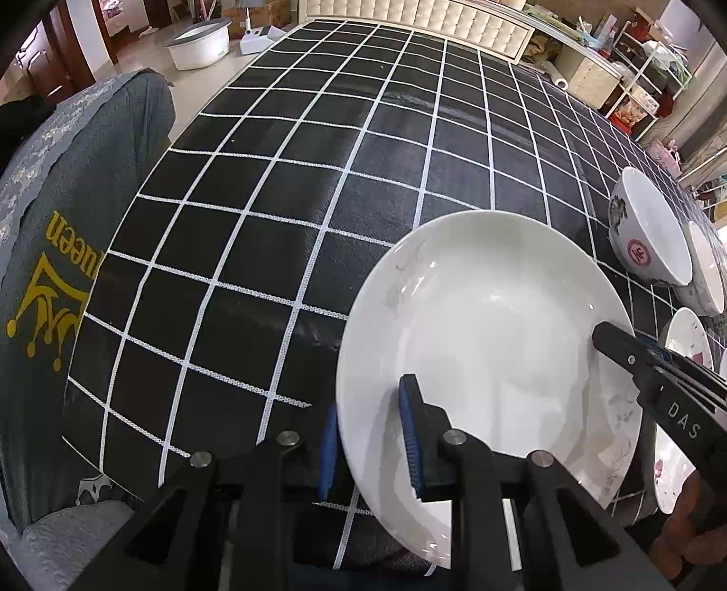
<question>which of the point at x=444, y=436 and the point at x=442, y=238 does the camera see from farther away</question>
<answer>The point at x=442, y=238.</answer>
<question>Estimate depth: the point at x=368, y=349. In cm, please. Roughly is fine. Write numbers in words.</question>
<answer>Twelve centimetres.</answer>
<question>Find out if the point at x=405, y=540 is farther than 3.8 centimetres from the camera</question>
<answer>Yep.</answer>
<question>What's the depth of the point at x=341, y=288 in this frame? In cm, please. Roughly is fine. Write numbers in words.</question>
<answer>Fifteen centimetres.</answer>
<question>What's the range from the camera to the point at x=274, y=160? In cm, please. Roughly is fine. Write numbers in words.</question>
<answer>Eighteen centimetres.</answer>
<question>What distance separates the point at x=368, y=349 from the point at x=274, y=160? In cm, please. Roughly is fine. Write numbers in words.</question>
<answer>Fourteen centimetres.</answer>
